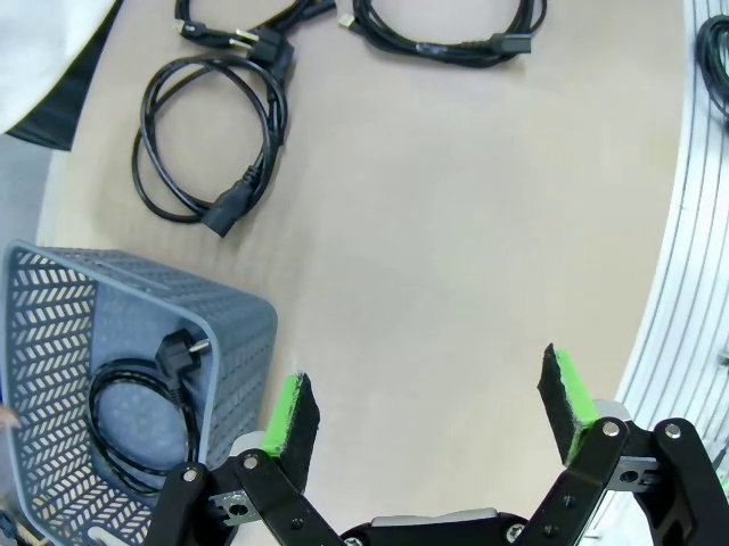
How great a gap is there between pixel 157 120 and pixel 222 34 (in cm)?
10.3

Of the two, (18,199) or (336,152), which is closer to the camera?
(336,152)

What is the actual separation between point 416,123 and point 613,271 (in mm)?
204

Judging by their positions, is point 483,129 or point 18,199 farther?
point 18,199

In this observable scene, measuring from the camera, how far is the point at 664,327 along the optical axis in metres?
0.43

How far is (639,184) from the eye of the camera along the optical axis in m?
0.29

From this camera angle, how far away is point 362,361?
1.107ft

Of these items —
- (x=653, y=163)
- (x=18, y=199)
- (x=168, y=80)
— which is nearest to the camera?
(x=653, y=163)

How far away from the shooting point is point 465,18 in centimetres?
29.8

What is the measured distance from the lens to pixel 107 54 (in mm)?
347

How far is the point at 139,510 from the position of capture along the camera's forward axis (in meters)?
0.37

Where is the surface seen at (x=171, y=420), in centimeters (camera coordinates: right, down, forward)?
(-19.4, 14.1, 36.7)

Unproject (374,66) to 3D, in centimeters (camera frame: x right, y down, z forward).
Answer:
(0.7, -17.8, 31.4)

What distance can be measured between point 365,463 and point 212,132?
1.072ft

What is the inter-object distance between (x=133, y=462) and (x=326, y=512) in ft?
0.71

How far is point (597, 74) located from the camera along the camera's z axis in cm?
28.7

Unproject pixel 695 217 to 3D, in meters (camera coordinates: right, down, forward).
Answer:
(0.425, -0.080, 0.408)

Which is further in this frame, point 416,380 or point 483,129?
point 416,380

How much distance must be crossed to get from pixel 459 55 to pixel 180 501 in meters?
0.33

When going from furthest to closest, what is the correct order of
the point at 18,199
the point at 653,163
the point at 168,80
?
1. the point at 18,199
2. the point at 168,80
3. the point at 653,163

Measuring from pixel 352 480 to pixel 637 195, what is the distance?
0.36m

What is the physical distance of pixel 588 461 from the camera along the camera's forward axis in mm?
81

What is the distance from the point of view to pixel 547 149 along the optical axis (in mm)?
302
